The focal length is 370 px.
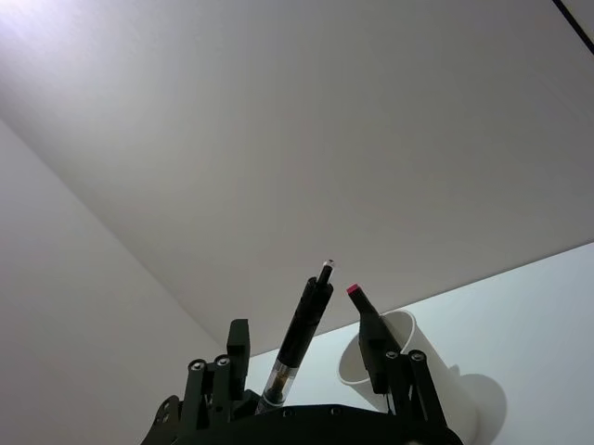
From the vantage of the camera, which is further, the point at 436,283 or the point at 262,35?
the point at 436,283

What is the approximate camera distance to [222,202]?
67.8 cm

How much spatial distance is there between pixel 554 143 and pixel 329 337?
0.502 m

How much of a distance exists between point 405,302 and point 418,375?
1.636 ft

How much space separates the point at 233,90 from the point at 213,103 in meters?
0.045

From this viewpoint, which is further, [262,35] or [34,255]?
[34,255]

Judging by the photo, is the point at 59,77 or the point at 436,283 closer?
the point at 436,283

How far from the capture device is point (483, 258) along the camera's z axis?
19.33 inches

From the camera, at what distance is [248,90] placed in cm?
52.5

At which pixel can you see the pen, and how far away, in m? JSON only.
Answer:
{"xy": [299, 344], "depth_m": 0.149}

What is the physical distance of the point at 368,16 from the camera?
398 millimetres

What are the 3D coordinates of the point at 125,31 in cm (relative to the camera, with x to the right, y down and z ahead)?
(-26.4, -29.9, 56.6)

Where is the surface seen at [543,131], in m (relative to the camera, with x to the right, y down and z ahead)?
(0.258, -0.095, 0.375)

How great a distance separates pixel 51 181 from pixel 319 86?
71.3 centimetres

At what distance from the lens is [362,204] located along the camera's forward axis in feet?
1.774

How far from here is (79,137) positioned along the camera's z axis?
2.570 feet

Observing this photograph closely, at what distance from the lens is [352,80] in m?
0.446

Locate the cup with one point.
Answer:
(440, 378)

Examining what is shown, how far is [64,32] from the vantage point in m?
0.633
